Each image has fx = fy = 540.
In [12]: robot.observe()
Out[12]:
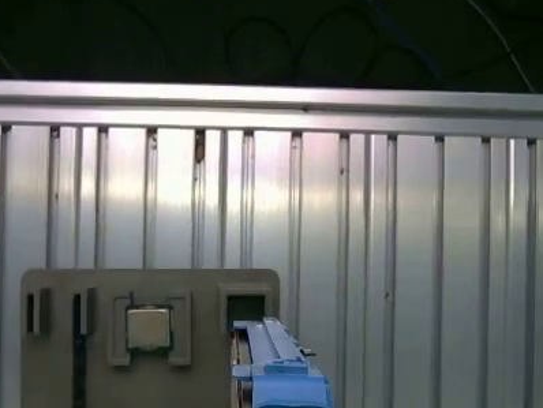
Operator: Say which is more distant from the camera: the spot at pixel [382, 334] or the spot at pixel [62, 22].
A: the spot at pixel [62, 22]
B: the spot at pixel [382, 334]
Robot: A: the spot at pixel [62, 22]
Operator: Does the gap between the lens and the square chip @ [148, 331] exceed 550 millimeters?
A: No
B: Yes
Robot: A: No
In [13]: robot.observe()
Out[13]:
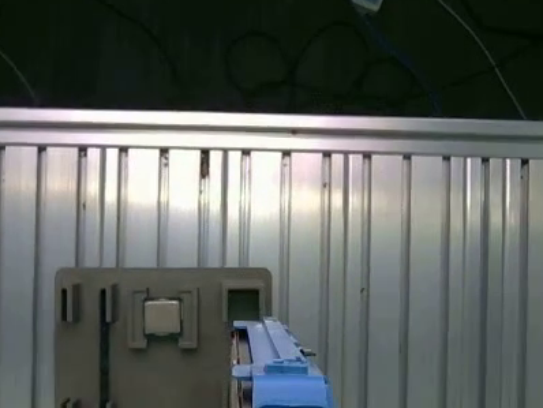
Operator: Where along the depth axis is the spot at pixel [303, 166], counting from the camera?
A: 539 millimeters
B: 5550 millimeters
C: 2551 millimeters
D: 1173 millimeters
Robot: A: 539 millimeters
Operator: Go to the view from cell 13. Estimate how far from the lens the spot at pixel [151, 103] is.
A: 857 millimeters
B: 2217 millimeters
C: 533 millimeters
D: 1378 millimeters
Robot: D: 1378 millimeters
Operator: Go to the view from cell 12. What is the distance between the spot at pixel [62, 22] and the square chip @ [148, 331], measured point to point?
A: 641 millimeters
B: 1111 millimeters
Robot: B: 1111 millimeters
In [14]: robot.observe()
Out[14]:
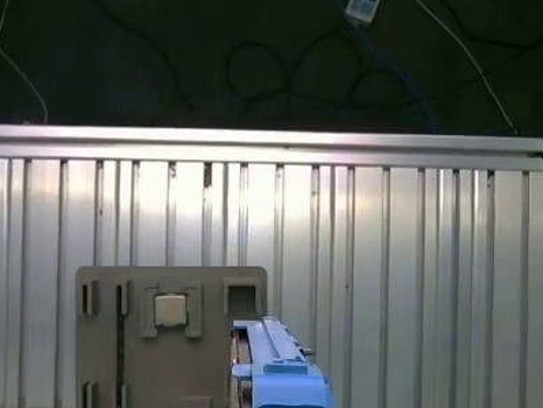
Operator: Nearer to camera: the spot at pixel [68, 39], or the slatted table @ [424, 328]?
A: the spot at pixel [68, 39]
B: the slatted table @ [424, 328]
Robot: B: the slatted table @ [424, 328]
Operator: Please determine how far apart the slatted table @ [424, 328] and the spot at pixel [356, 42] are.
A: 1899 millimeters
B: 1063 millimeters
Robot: B: 1063 millimeters
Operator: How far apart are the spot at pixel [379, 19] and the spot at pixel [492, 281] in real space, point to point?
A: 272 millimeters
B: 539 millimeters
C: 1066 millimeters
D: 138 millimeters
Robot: C: 1066 millimeters
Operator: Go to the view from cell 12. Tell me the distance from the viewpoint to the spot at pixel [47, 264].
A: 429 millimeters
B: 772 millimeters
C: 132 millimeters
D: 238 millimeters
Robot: A: 429 millimeters
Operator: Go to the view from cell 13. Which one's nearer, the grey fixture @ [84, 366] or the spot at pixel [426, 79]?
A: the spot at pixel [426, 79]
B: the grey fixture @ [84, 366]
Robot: B: the grey fixture @ [84, 366]
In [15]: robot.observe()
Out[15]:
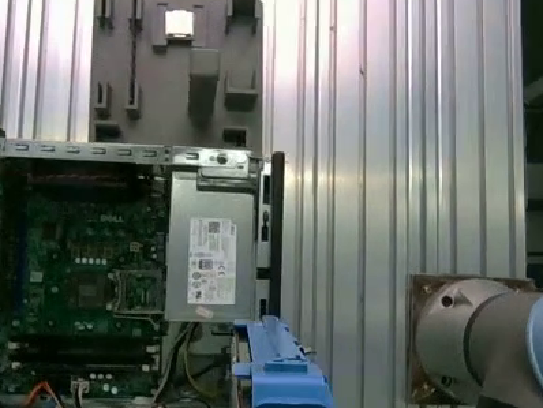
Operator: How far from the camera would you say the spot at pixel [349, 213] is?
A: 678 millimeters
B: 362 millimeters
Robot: A: 678 millimeters
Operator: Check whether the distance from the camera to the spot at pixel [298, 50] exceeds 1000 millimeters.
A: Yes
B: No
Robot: B: No
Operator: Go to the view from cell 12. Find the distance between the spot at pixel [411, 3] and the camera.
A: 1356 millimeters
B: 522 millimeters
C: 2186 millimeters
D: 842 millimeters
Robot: A: 1356 millimeters
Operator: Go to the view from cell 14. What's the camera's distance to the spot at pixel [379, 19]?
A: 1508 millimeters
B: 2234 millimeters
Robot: A: 1508 millimeters
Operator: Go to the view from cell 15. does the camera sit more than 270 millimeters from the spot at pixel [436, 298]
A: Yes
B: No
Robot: A: Yes
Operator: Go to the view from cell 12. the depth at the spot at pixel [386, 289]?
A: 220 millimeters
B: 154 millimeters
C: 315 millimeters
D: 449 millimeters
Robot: D: 449 millimeters
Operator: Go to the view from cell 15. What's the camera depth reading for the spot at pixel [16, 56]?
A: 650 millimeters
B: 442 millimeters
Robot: A: 650 millimeters
